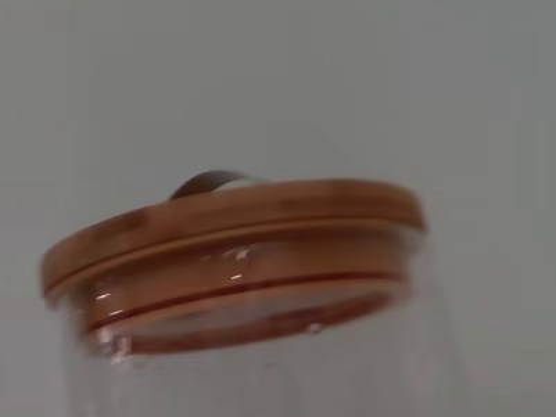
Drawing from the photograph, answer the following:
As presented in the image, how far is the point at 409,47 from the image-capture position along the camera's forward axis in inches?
16.38

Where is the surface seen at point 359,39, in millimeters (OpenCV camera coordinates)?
(41, -86, 425)

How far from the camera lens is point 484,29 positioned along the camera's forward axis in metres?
0.403

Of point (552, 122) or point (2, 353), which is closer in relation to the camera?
point (552, 122)

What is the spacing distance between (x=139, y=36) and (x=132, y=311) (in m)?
0.227

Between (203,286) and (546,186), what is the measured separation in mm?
187

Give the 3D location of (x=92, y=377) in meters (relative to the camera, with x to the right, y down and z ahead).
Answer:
(-0.105, 0.095, 0.471)

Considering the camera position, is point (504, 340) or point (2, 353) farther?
point (2, 353)

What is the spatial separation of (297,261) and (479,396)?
158 millimetres

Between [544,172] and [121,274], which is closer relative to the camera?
[121,274]

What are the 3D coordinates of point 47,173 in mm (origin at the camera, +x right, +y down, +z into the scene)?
(-137, -21, 492)

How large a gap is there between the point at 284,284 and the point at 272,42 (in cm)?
19.5

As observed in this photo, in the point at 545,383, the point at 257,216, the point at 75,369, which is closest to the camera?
the point at 257,216

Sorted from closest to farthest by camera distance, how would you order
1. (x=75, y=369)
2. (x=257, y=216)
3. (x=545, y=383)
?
(x=257, y=216) → (x=545, y=383) → (x=75, y=369)

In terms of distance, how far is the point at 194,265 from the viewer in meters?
0.281

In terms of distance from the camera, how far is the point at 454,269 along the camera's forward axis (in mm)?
406

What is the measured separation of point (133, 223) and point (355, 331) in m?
0.160

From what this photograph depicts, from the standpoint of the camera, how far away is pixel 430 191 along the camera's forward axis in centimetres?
41.1

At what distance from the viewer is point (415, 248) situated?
331 mm

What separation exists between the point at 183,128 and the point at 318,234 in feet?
0.642

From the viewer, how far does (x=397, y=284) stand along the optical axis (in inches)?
12.47

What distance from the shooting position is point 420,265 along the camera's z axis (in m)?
0.412

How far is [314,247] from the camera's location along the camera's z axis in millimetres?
286
